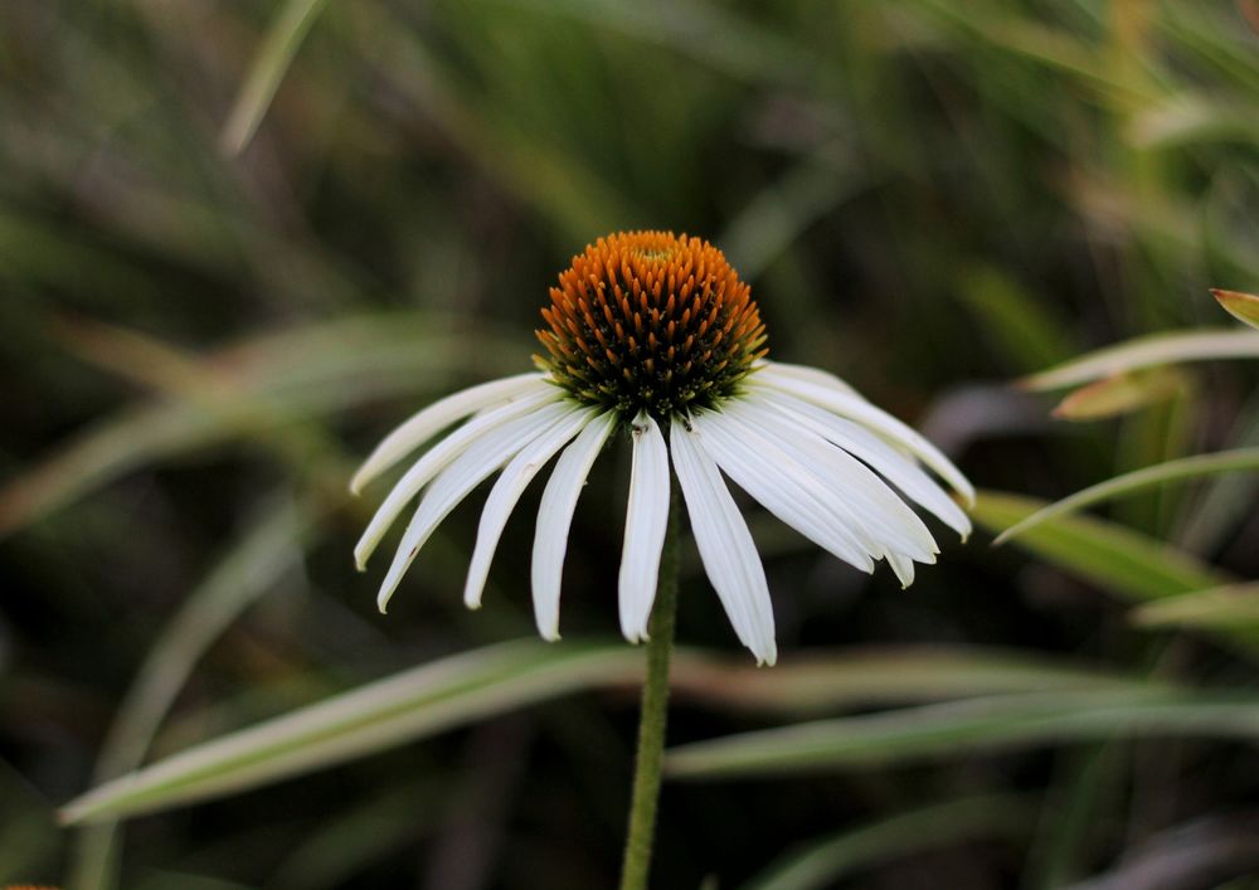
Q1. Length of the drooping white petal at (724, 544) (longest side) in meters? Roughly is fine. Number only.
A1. 0.03

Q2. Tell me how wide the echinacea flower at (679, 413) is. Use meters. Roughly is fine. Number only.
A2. 0.08

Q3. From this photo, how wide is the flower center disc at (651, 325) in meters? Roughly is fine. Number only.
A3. 0.03

